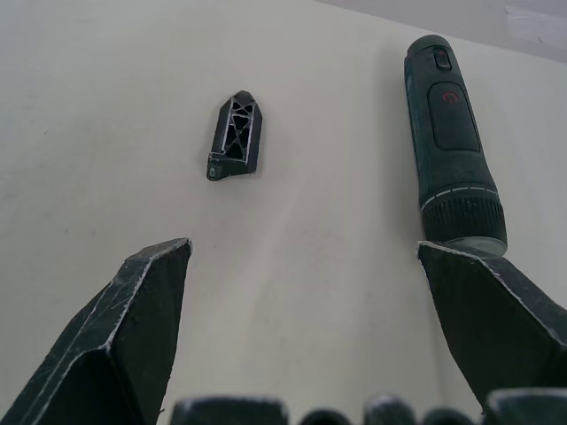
| range to the spot at pixel column 305, row 205 (inches) | 7.5 |
| range to the spot at pixel column 370, row 88 (inches) | 9.8 |
| range to the spot at pixel column 183, row 250 (inches) | 3.9 |
| range to the spot at pixel column 398, row 89 (inches) | 9.9 |
| range to the spot at pixel column 252, row 215 (inches) | 7.3 |
